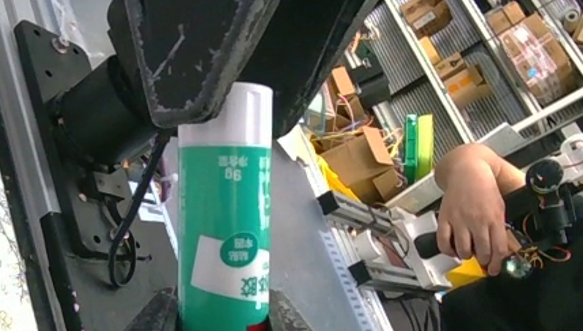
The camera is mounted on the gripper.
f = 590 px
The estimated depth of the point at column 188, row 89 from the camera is 10.6 cm.
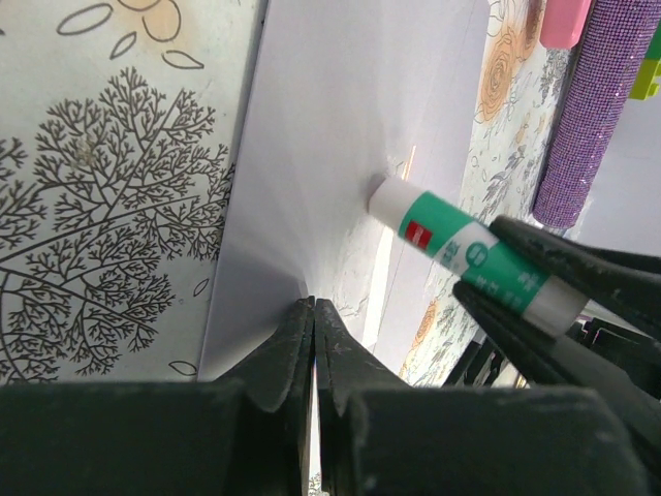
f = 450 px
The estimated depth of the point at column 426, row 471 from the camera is 3.0 cm.
